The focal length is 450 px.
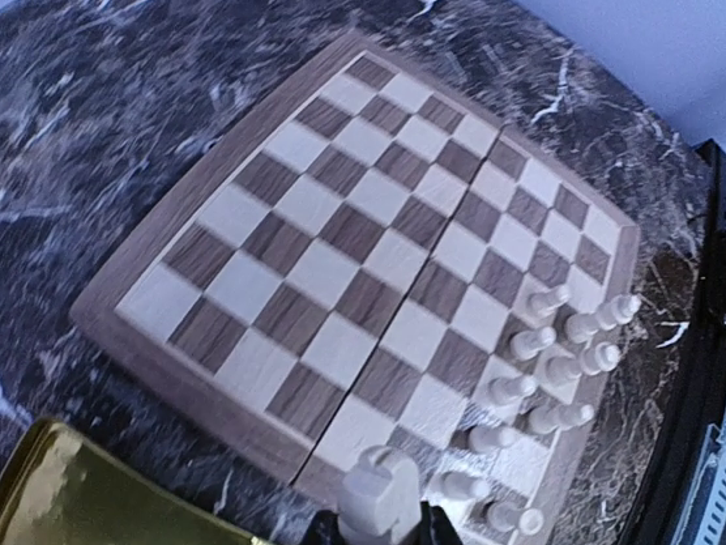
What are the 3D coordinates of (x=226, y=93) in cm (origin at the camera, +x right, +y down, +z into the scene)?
(-10.0, -13.1, 30.2)

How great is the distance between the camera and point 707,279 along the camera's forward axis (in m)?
0.349

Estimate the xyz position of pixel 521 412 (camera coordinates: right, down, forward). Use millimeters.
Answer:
(89, 78, 233)

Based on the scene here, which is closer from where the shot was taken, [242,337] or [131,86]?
[242,337]

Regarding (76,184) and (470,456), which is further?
(76,184)

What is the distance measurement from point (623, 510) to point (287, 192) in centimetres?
30.9

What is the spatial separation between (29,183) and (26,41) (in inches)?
6.63

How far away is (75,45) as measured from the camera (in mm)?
291

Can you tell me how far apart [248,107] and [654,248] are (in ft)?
1.194

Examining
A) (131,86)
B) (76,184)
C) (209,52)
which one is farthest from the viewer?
(209,52)

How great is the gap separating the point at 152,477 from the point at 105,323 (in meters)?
0.083

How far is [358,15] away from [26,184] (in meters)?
0.314

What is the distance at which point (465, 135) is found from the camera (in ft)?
0.993

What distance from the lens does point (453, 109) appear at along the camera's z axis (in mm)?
310

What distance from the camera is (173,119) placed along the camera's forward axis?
283 millimetres

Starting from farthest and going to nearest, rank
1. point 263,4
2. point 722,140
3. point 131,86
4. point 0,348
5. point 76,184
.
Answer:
point 722,140 → point 263,4 → point 131,86 → point 76,184 → point 0,348

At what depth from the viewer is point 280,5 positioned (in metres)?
0.356

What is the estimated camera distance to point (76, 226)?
0.238 m

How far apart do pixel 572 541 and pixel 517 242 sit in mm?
201

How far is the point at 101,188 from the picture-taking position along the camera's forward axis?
25.2 centimetres

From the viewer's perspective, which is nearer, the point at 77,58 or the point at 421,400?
the point at 421,400

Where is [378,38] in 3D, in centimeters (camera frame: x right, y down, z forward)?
(1.3, -20.9, 36.4)

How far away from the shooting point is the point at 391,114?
29.4 centimetres
